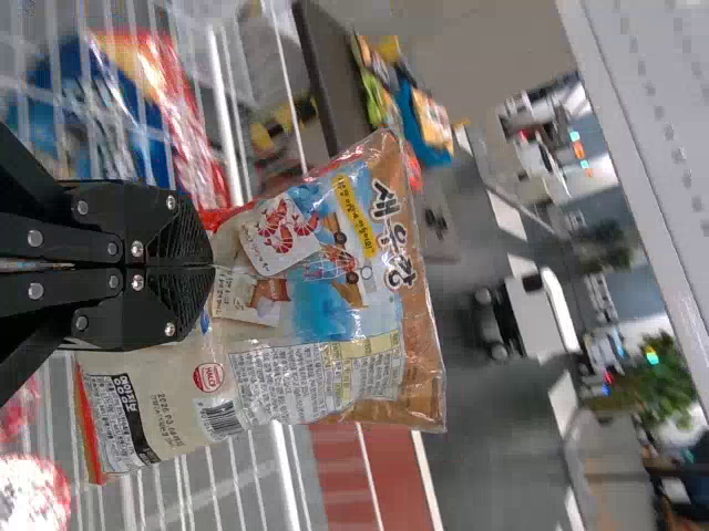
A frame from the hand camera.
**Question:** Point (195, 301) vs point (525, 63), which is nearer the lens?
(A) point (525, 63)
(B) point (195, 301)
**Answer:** B

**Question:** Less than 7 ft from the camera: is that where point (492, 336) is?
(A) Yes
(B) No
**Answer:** B

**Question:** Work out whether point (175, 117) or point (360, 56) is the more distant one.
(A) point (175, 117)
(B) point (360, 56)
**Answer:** B

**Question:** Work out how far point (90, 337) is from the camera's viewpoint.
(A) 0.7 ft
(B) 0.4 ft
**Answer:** B

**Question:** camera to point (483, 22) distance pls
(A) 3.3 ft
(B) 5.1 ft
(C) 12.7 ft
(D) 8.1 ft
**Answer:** B

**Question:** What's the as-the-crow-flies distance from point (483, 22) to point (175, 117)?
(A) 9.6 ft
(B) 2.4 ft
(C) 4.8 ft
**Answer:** C

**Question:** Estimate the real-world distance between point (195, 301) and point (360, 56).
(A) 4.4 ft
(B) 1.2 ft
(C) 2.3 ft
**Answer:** A

